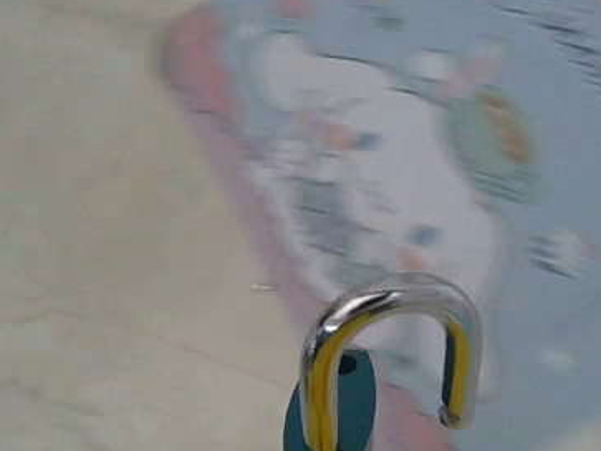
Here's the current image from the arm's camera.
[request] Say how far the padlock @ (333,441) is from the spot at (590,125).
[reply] about 146 mm
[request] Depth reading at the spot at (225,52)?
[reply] about 217 mm
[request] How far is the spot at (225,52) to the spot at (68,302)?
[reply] about 134 mm
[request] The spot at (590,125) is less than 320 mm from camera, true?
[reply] yes
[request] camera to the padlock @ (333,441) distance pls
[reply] about 81 mm
